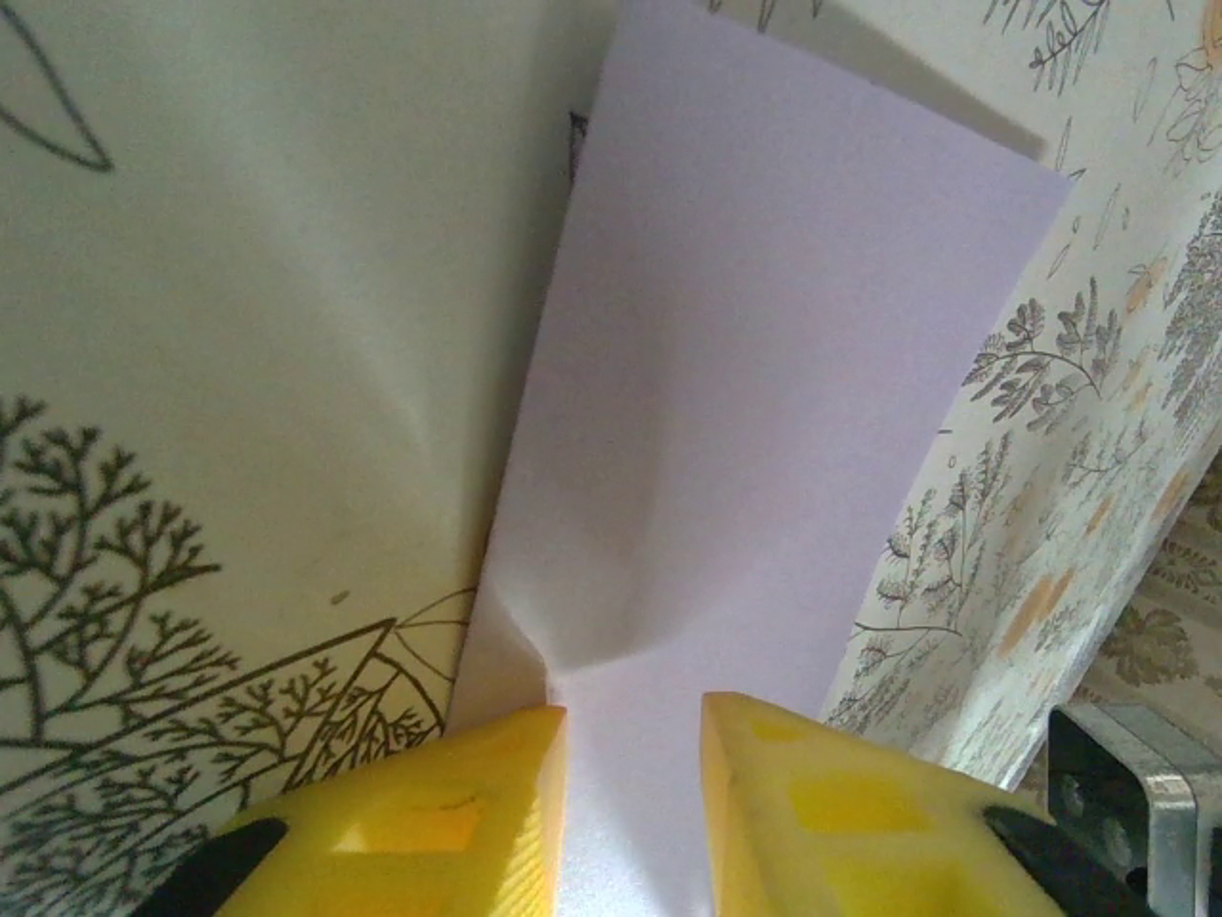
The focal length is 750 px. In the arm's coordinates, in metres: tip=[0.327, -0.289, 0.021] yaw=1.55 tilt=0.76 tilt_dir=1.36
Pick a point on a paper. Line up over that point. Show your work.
Paper: at (795, 249)
Going straight down, the gripper lands at: (599, 702)
Offset right in the image ≈ 0.030 m
Offset up in the image ≈ 0.054 m
Image right, in the arm's axes = (cos(yaw), sin(yaw)) = (cos(1.55), sin(1.55)) = (0.021, 1.000)
Image up, in the arm's axes = (-sin(yaw), cos(yaw)) = (-1.000, 0.021)
Move = offset right × image right + offset up × image up = 0.030 × (0.021, 1.000) + 0.054 × (-1.000, 0.021) = (-0.053, 0.031) m
Target = tip + move = (0.327, -0.289) + (-0.053, 0.031) = (0.274, -0.258) m
Length of the move = √((-0.053)² + 0.031²) = 0.061 m
Lined up already (within 0.02 m)? 0.061 ≥ 0.02, so no
